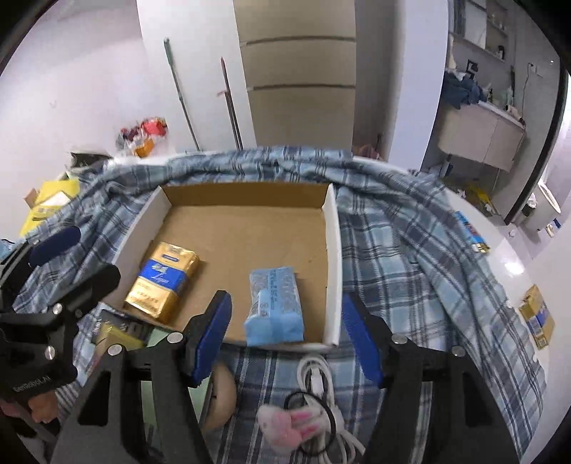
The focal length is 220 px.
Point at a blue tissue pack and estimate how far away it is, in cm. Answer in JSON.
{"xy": [274, 321], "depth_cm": 14.5}
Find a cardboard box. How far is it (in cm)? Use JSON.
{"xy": [241, 227], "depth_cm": 26.8}
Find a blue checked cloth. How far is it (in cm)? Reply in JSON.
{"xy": [411, 265], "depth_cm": 21.2}
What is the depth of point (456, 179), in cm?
146.2
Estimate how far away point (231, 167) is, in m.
0.346
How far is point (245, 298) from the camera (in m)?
0.210
